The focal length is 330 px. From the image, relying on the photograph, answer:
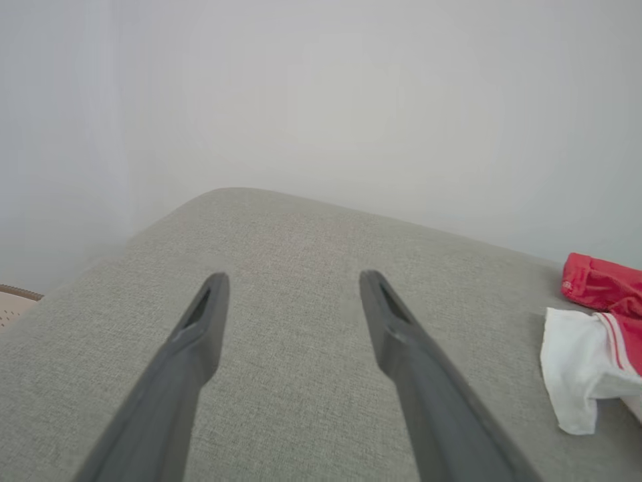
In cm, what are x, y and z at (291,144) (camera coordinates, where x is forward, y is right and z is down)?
(62.0, -5.7, -18.4)

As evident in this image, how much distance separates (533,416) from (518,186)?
0.46 m

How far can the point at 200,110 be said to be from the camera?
0.62m

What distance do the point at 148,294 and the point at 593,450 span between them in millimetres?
352

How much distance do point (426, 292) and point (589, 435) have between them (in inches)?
6.10

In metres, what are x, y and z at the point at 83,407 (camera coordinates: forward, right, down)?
(0.194, -0.148, 0.105)

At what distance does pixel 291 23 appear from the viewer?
51.4cm

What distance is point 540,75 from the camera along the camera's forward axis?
0.51 metres

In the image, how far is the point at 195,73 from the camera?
58.1cm

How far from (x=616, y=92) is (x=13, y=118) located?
945mm

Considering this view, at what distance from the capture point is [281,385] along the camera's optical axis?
23.7 cm

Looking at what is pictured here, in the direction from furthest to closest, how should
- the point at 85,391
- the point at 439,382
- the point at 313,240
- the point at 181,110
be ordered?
the point at 181,110 > the point at 313,240 > the point at 85,391 > the point at 439,382

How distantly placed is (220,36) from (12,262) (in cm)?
56.0

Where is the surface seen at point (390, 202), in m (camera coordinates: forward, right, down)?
(0.648, 0.134, -0.074)

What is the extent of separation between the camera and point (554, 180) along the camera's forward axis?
582mm

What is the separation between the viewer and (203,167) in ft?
2.22

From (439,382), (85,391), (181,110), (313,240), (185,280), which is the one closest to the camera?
(439,382)

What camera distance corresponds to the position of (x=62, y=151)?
0.58 metres

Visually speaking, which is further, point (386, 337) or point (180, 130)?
point (180, 130)

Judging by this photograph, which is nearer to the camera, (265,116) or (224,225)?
(224,225)

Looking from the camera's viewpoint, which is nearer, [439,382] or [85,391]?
[439,382]

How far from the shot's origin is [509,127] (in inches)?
21.63

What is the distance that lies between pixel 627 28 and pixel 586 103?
4.21 inches
